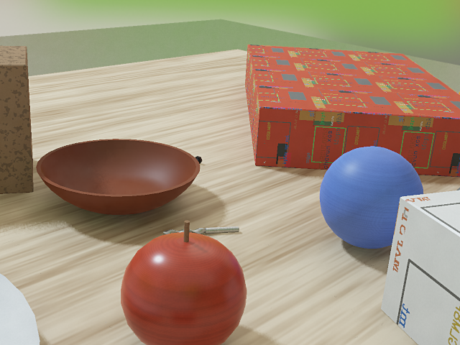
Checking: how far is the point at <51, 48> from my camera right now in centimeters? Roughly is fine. 457
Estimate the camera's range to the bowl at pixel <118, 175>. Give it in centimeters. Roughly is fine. 50
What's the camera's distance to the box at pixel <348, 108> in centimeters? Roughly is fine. 55
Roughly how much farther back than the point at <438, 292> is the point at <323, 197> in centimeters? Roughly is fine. 10
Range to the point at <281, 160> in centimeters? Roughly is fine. 55
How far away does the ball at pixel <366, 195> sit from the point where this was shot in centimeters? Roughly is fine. 38
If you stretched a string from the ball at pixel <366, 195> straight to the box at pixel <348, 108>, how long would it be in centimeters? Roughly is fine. 18
